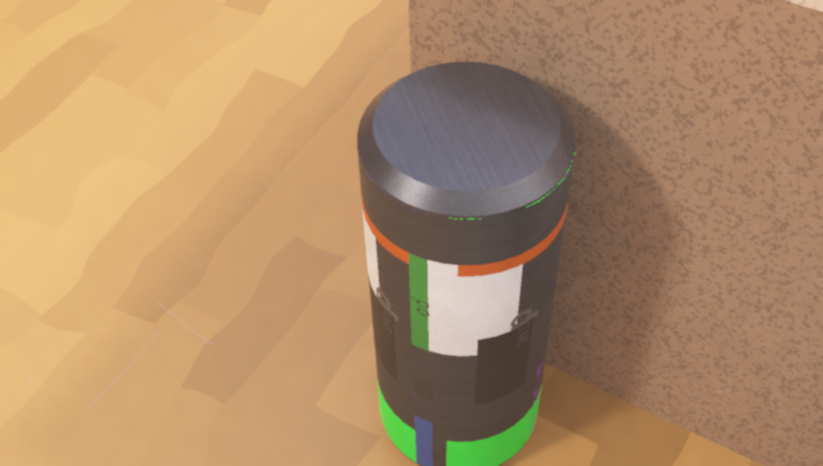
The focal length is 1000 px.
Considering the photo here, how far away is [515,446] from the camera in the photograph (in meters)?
0.321

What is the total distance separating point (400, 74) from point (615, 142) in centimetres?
20.7

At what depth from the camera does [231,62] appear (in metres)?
0.464

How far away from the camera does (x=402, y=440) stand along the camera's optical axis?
1.050 feet

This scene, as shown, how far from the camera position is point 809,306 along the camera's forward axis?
0.875ft

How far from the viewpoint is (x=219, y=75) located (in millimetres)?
458

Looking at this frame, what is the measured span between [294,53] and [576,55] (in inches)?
9.44

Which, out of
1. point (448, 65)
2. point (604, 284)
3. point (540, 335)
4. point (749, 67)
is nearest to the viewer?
point (749, 67)

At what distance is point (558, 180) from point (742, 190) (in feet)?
0.173

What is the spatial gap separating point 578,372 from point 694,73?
140 millimetres

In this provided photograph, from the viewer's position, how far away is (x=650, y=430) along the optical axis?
0.336m

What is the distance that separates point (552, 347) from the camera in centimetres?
34.4

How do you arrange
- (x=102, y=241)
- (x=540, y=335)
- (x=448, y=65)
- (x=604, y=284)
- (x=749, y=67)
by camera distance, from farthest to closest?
(x=102, y=241) > (x=604, y=284) > (x=540, y=335) > (x=448, y=65) > (x=749, y=67)

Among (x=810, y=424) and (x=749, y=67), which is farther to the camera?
(x=810, y=424)

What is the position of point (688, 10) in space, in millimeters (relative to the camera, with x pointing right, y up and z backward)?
(62, 50, -224)

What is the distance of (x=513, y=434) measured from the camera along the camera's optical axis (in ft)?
1.028

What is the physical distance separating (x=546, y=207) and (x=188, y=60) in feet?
0.909

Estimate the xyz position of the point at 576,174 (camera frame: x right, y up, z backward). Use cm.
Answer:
(4.6, 1.6, -27.9)

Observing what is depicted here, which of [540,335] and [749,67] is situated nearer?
[749,67]

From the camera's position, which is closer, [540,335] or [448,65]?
[448,65]

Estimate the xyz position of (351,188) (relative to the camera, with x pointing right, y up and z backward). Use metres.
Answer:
(-0.024, 0.018, -0.410)

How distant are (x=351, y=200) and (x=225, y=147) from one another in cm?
6.4

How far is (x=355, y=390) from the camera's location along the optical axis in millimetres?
348
